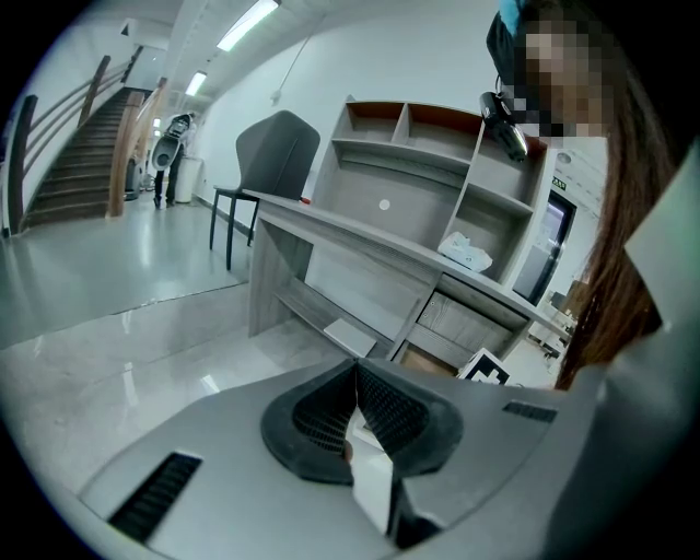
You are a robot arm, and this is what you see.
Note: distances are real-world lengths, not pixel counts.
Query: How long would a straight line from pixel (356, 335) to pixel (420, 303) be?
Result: Approximately 41.8cm
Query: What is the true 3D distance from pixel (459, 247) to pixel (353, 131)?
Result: Approximately 78.0cm
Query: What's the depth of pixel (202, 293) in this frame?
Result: Approximately 55.8cm
